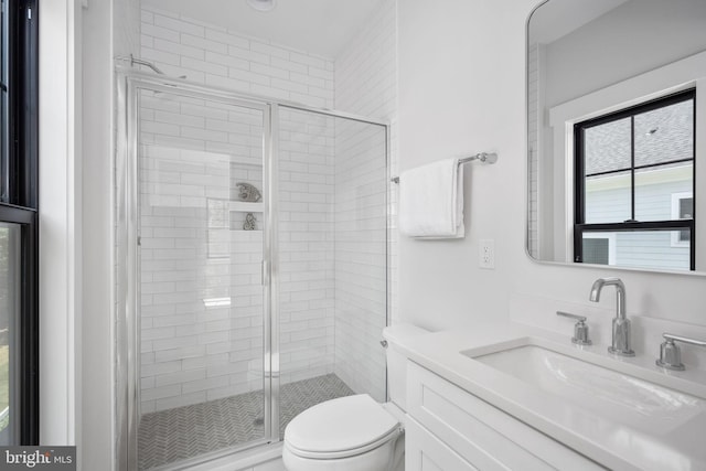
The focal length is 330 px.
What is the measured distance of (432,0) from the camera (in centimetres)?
169

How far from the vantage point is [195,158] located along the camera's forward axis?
5.56 feet

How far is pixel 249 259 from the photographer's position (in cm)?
180

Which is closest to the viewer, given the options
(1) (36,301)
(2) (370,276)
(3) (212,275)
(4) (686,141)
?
(4) (686,141)

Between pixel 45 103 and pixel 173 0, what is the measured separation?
1508 millimetres

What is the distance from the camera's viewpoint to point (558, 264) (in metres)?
1.10

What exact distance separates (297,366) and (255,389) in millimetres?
255

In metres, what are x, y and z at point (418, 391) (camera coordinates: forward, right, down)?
(0.93, 0.18, 0.44)

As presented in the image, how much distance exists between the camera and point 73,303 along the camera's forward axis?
1.14m

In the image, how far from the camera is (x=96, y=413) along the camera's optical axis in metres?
1.31

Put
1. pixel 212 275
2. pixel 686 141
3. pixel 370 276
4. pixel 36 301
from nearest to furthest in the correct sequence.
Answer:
1. pixel 686 141
2. pixel 36 301
3. pixel 212 275
4. pixel 370 276

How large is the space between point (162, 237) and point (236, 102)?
80cm

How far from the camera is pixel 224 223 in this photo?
1740 mm

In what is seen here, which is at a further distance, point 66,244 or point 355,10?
point 355,10

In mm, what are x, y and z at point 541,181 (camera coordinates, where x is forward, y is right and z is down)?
(1169, 664, -191)

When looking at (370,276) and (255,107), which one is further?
(370,276)

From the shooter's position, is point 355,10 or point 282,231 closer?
point 282,231

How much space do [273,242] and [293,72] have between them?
5.20 feet

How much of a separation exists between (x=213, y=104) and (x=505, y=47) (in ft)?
4.55

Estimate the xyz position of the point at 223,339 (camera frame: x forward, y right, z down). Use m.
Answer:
(1.78, -0.70, 0.56)

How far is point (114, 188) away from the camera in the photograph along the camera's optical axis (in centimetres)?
143

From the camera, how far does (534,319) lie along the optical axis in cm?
116

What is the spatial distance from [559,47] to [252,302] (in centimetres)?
175
